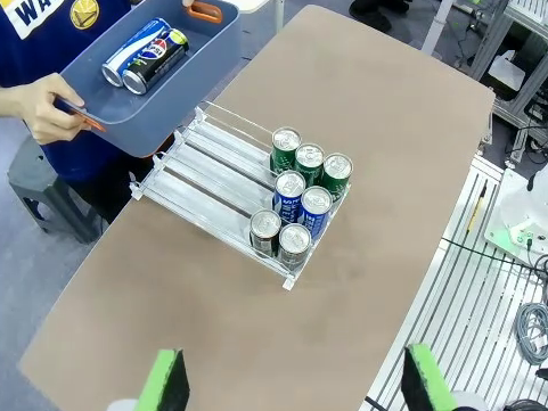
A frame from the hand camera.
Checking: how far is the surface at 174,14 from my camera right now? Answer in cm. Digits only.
68.5
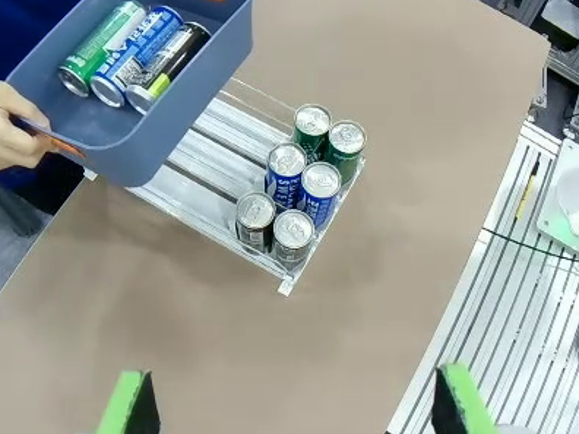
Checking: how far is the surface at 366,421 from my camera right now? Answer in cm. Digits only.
69.6
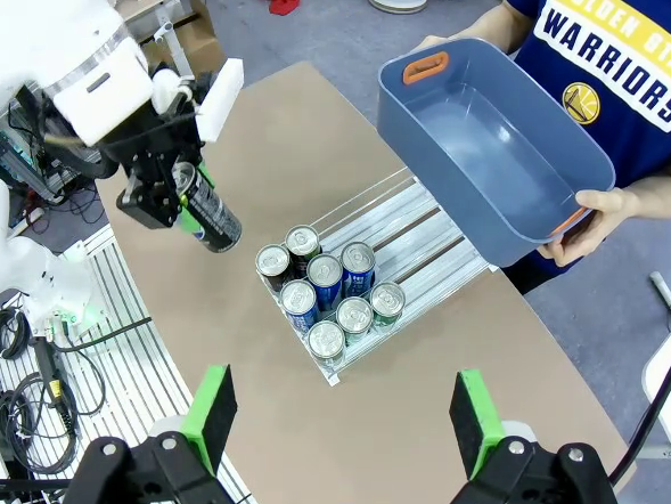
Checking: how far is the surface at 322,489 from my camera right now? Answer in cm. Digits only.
59.7
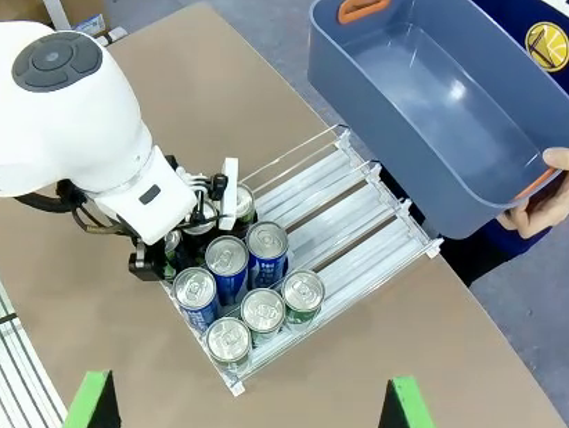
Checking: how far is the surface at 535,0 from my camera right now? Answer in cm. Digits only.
52.9
